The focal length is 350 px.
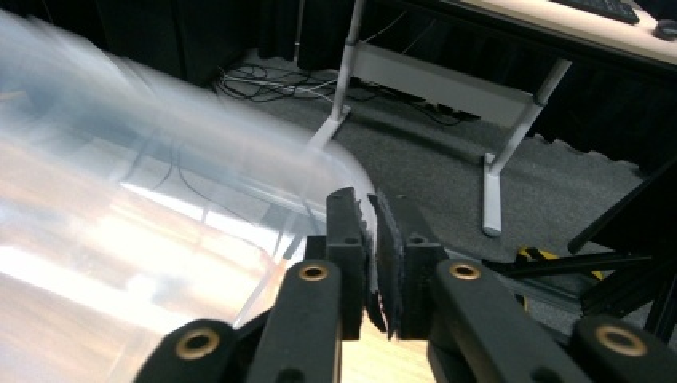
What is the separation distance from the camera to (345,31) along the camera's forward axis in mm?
1708

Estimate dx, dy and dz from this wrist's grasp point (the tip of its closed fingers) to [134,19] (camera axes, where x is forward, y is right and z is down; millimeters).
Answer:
(959, -640, -541)

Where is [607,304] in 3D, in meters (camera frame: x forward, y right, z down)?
(1.004, 0.786, 0.329)

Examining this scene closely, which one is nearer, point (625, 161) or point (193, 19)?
point (193, 19)

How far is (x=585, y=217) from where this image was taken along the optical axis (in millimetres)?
1491

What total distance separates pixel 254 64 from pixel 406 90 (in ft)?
2.95

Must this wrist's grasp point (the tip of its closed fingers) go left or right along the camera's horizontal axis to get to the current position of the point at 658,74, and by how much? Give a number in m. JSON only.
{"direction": "right", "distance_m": 0.632}

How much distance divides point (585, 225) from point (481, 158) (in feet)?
1.67

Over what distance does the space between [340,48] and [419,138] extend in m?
0.61

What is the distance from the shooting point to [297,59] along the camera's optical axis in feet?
6.26

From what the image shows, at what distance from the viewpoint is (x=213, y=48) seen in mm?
1567

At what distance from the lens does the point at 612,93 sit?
161.9 cm

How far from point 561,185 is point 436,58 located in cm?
83.6

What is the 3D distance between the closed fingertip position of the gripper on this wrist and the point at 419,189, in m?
1.36

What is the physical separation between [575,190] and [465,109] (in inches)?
27.52

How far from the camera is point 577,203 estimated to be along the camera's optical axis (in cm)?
154.4

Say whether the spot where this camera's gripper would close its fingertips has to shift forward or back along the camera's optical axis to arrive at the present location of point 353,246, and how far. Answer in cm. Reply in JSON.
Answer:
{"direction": "back", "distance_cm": 3.1}

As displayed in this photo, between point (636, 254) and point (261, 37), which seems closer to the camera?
point (636, 254)

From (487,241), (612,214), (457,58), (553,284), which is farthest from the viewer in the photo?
(457,58)

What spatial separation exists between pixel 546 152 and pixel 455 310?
2045mm

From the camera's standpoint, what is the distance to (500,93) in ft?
4.38

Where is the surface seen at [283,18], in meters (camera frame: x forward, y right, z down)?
(1.773, -0.279, -0.888)

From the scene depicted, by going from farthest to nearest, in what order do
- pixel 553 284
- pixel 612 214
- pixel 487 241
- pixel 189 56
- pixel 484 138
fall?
1. pixel 484 138
2. pixel 189 56
3. pixel 487 241
4. pixel 553 284
5. pixel 612 214

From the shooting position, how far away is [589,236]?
0.98 meters

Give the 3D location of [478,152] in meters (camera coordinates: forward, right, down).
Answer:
(1.689, 0.684, -0.190)

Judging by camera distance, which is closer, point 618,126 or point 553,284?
point 553,284

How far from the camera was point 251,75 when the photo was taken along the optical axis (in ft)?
5.94
